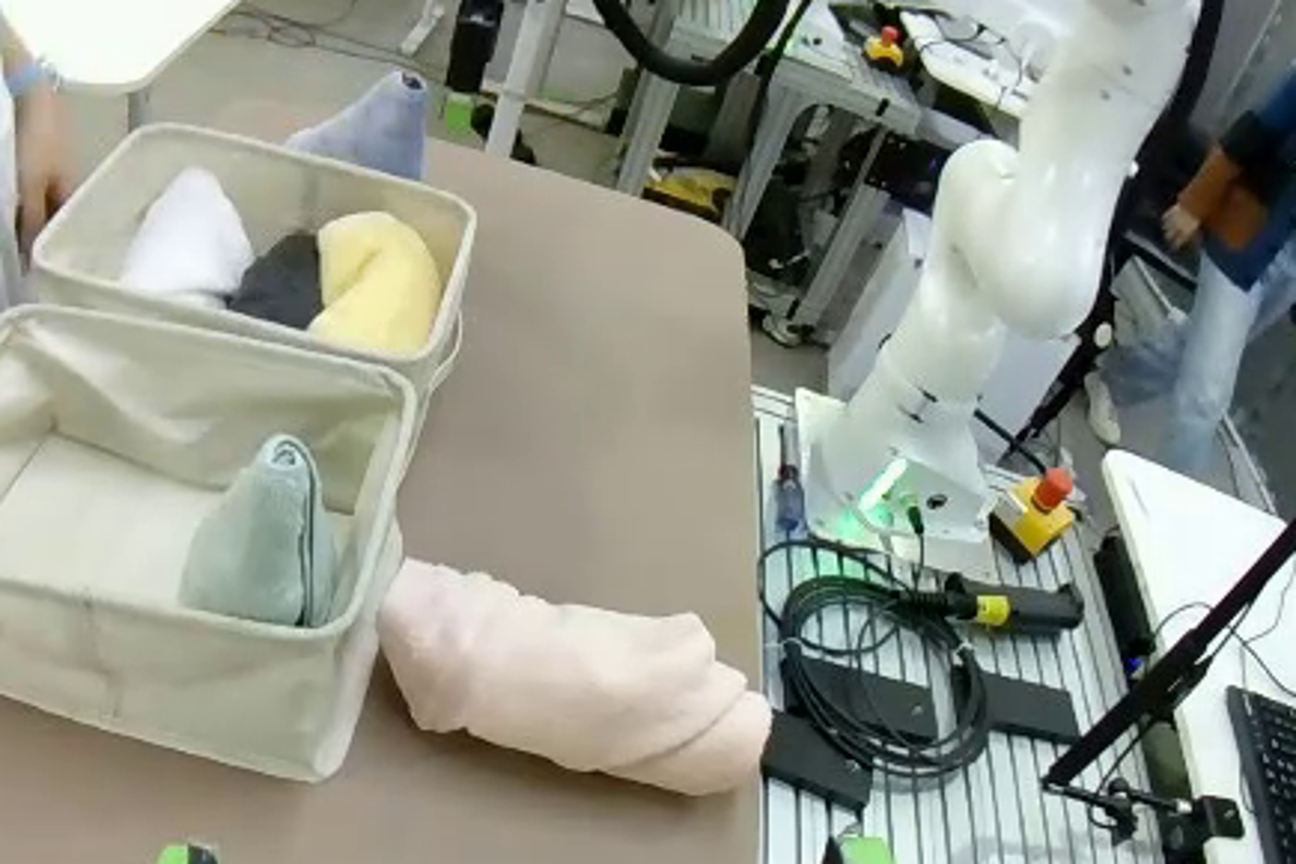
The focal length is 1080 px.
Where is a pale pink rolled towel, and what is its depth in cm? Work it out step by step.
Location: (576, 689)
Edges: (378, 637), (768, 722)
Span in pixels = sqrt((768 - 378)^2 + (722 - 637)^2) = 399 px
Physical span: about 23.5 cm
Distance from the camera = focal length * physical span / span in pixels = 1080 * 23.5 / 399 = 63.6 cm
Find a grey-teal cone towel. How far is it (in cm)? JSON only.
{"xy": [263, 537], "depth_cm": 50.1}
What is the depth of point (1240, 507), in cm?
123.5
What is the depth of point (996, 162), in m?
0.874
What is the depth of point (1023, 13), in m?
2.128
